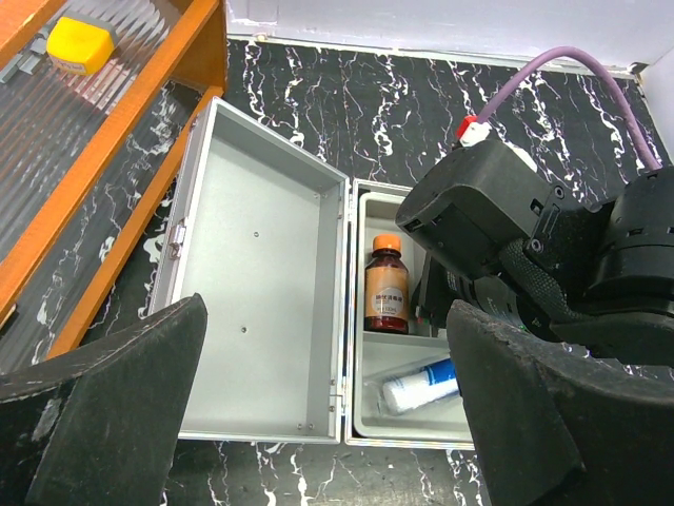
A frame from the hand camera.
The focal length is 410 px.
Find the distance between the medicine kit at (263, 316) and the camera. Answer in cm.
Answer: 35.1 centimeters.
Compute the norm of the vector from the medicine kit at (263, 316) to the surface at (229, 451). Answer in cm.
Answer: 16.8 centimeters.
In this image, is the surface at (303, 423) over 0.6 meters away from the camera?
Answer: No.
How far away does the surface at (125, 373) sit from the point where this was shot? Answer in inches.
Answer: 3.6 inches.
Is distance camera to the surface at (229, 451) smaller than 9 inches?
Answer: No.
